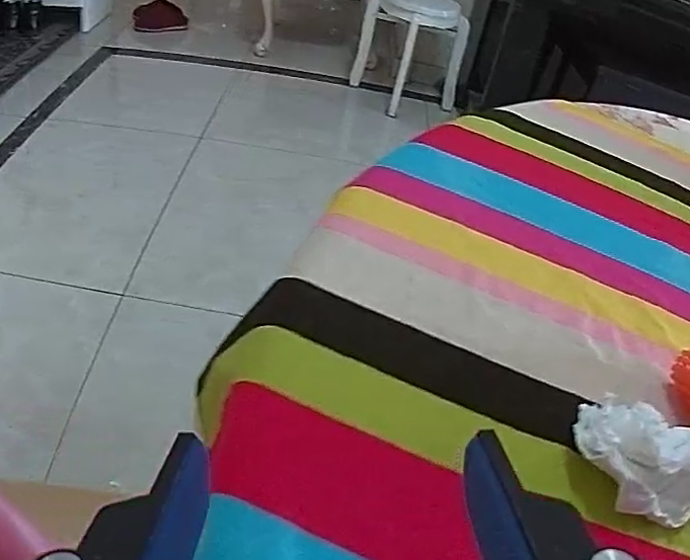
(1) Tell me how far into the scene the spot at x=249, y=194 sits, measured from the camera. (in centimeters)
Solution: About 182.0 centimeters.
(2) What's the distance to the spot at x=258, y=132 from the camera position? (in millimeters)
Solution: It's 2125 millimeters away.
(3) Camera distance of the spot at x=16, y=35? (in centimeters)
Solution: The depth is 251.2 centimeters.
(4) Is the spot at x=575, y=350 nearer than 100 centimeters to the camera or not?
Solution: yes
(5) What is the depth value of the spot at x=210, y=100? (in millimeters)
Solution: The camera is 2246 millimeters from the spot at x=210, y=100.
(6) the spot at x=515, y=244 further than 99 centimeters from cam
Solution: no
